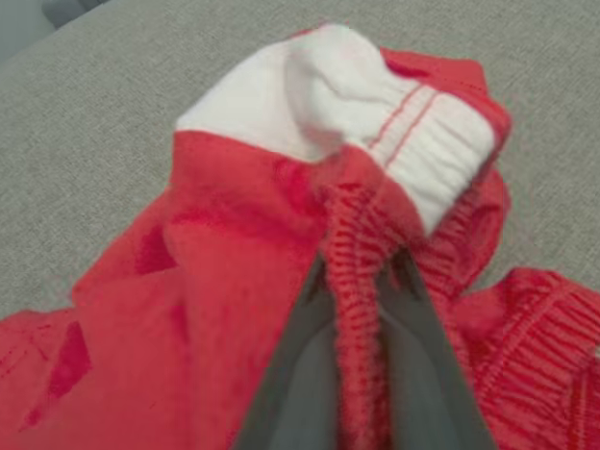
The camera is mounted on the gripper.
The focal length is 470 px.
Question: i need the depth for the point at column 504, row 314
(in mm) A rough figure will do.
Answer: 127 millimeters

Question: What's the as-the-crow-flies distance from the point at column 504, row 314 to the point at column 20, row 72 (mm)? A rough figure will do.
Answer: 288 millimeters

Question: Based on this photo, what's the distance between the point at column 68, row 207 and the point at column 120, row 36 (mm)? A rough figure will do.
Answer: 119 millimeters

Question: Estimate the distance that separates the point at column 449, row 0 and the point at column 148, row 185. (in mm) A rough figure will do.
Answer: 176 millimeters

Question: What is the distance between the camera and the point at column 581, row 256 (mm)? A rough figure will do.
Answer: 161 millimeters

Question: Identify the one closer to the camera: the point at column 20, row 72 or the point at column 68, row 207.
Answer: the point at column 68, row 207

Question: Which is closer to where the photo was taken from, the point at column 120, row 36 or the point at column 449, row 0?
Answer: the point at column 449, row 0

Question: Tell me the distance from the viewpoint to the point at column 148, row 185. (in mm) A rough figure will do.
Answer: 204 millimeters

